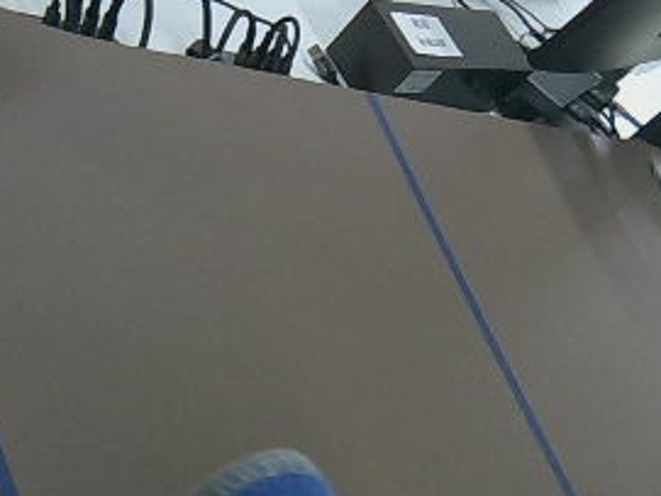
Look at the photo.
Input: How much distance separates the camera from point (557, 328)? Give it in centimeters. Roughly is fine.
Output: Roughly 86cm
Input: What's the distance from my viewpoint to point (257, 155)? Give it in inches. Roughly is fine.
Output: Roughly 29in
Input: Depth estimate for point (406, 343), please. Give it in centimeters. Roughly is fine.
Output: Roughly 73cm
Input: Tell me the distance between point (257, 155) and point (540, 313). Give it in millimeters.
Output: Roughly 260mm
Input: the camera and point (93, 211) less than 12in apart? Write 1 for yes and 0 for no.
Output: 0
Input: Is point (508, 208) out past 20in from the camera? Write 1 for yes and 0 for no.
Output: 1
